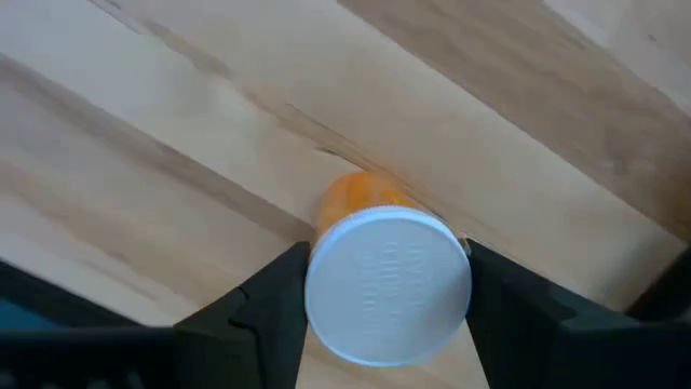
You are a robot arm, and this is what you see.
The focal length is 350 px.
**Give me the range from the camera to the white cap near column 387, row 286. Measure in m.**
0.086 m

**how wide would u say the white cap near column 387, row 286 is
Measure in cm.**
4.1 cm

